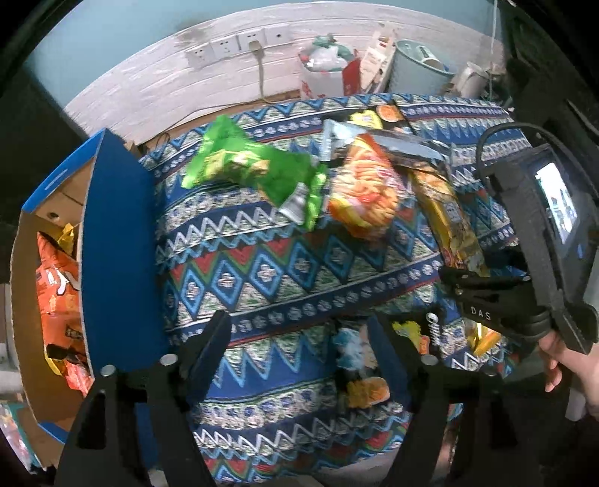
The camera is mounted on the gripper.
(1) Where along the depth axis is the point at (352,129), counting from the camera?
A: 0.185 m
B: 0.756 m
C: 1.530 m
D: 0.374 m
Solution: A
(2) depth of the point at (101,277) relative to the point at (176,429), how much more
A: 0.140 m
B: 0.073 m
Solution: B
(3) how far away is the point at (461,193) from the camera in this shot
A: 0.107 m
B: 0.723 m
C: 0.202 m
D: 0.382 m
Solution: C
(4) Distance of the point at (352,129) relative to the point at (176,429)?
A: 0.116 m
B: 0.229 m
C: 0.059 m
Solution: B
